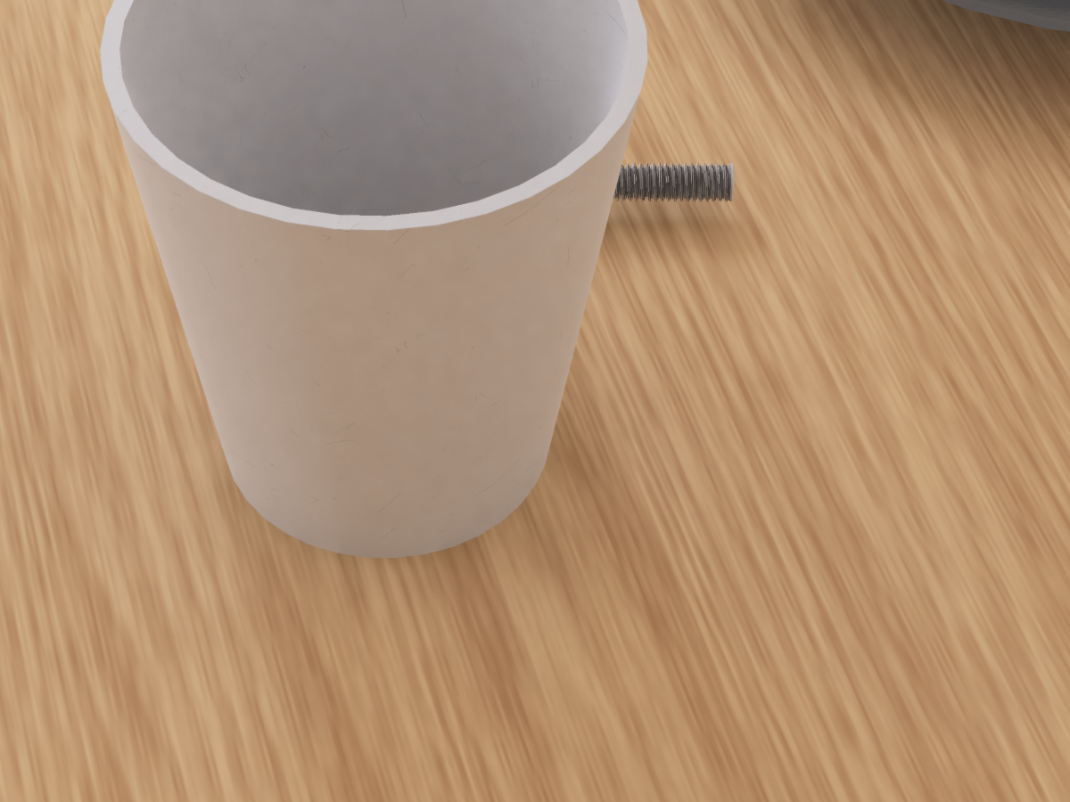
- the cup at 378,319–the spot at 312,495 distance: 5.6 cm
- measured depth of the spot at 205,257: 39.5 cm
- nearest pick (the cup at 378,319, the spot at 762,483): The cup at 378,319
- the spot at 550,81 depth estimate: 43.9 cm
